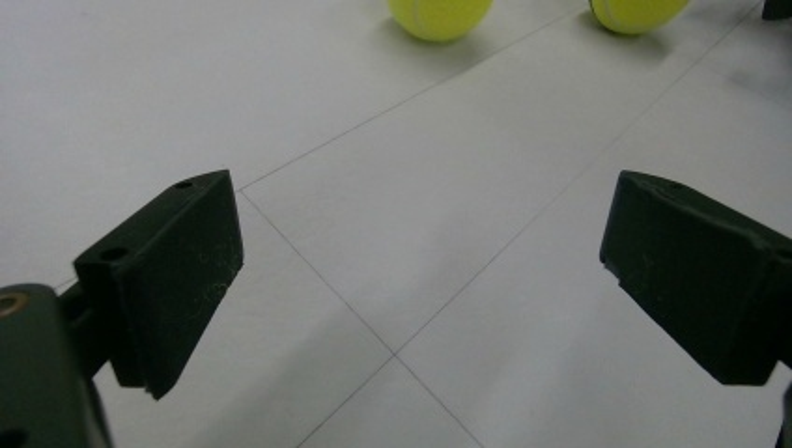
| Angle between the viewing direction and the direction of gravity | 37° |
